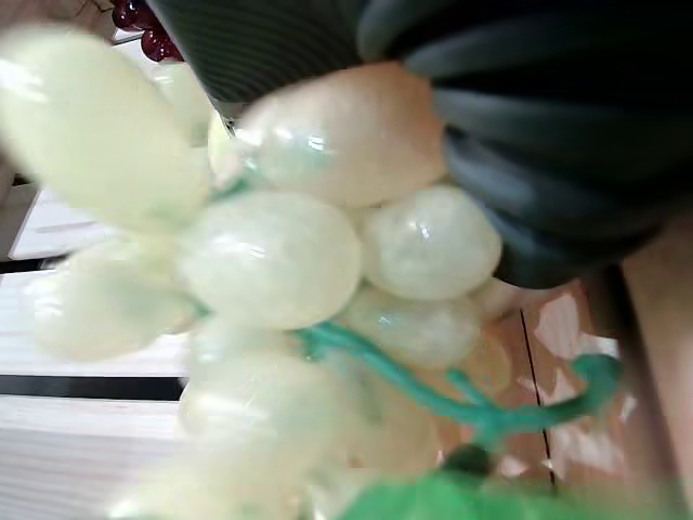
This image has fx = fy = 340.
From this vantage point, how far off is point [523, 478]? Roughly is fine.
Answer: Close to 8 cm.
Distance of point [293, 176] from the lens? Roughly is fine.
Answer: I'd say 6 cm.
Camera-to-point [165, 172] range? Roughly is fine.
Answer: 6 cm from the camera.
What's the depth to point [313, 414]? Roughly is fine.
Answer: It's 7 cm away.
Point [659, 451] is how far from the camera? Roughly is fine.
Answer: About 8 cm from the camera.
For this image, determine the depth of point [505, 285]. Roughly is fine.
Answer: Depth: 7 cm.
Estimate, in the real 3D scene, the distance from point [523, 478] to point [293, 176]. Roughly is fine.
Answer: Approximately 9 cm.
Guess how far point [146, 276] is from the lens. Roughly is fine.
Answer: 6 cm from the camera.
